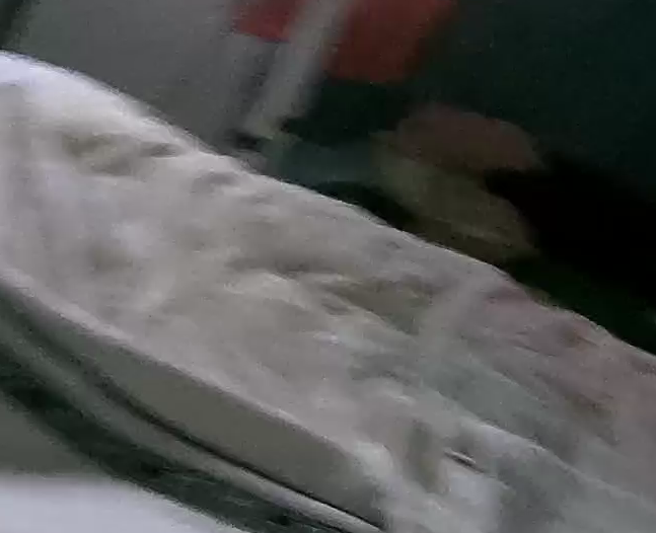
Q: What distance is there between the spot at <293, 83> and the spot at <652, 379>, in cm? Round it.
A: My estimate is 70 cm.
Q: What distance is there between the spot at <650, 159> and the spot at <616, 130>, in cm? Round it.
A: My estimate is 10 cm.
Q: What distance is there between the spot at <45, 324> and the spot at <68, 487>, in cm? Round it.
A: My estimate is 7 cm.
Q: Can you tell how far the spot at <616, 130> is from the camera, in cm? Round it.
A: The depth is 148 cm.
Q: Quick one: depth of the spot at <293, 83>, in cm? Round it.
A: The camera is 110 cm from the spot at <293, 83>.
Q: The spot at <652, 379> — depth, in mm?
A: Around 593 mm.
